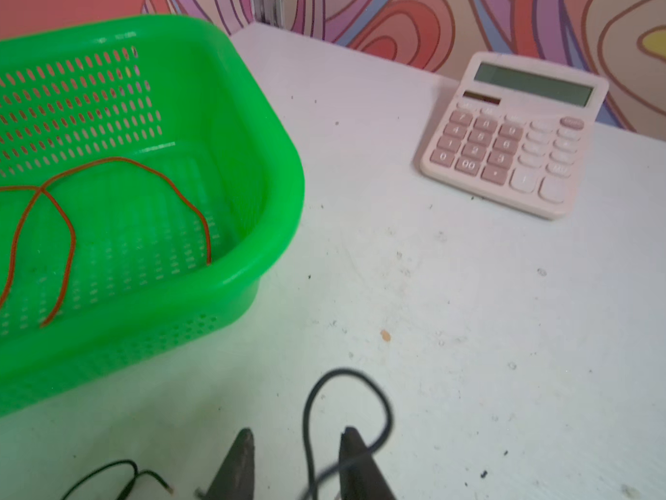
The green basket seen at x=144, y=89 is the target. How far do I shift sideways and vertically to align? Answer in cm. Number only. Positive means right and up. [-13, +9]
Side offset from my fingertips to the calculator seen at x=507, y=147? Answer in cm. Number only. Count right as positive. +18
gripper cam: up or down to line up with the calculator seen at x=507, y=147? up
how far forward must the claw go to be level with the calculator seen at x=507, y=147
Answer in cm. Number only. 23
